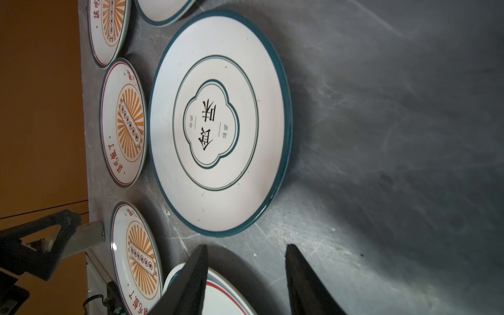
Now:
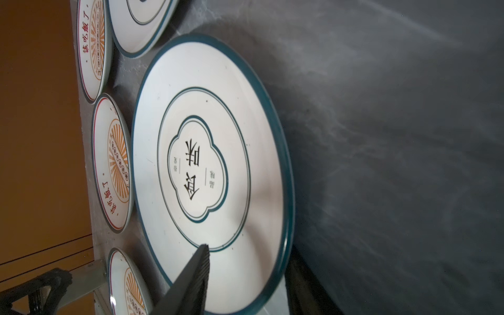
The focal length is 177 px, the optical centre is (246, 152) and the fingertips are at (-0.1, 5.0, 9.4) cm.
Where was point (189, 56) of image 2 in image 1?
[214, 28]
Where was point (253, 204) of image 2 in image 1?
[259, 146]
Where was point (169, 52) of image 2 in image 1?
[196, 23]
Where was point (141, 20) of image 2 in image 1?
out of view
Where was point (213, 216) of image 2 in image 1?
[223, 162]
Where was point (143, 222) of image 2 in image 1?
[156, 173]
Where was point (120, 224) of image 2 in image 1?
[128, 180]
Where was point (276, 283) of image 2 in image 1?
[268, 203]
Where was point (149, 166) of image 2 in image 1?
[164, 125]
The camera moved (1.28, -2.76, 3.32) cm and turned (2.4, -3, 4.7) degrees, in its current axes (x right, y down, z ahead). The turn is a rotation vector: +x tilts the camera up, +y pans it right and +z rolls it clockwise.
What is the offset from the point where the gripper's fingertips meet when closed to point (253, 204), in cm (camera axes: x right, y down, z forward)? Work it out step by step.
Same point in image 1: (259, 146)
Lens distortion: small
With the camera's turn undone = (259, 146) rotated by (-2.4, 3, -4.7) degrees = (268, 152)
Shift in y = 152 - 204 = -52 px
Pixels from centre = 152 - 152 = 0 px
Depth = (focal length × move down - pixels from centre × move ahead) / shift = (177 × (-2.76) - 0 × 3.32) / (-52) = (-488.52 - 0) / (-52) = -488.52 / (-52) = 9.4 cm
Right of the camera ≈ 0.4 cm
Down from the camera ≈ 2.6 cm
From the fingertips = (right, down, depth) - fingertips = (0.4, 2.6, 9.4) - (-0.1, 5.0, 9.4) = (0.5, -2.4, 0.0) cm
Between the fingers? no
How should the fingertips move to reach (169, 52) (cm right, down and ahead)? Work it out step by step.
Same point in image 1: (196, 23)
Lens distortion: small
With the camera's turn undone = (196, 23) rotated by (-2.4, 3, -4.7) degrees = (198, 40)
Shift in x = 198 - 169 = 29 px
Pixels from centre = 198 - 246 = -48 px
Depth = (focal length × move right - pixels from centre × move ahead) / shift = (177 × 1.28 - (-48) × 3.32) / 29 = (226.56 - (-159.36)) / 29 = 385.92 / 29 = 13.3 cm
Right of the camera ≈ -5.8 cm
Down from the camera ≈ -7.1 cm
From the fingertips = (right, down, depth) - fingertips = (-5.8, -7.1, 13.3) - (-0.1, 5.0, 9.4) = (-5.7, -12.1, 3.9) cm
Between the fingers? no
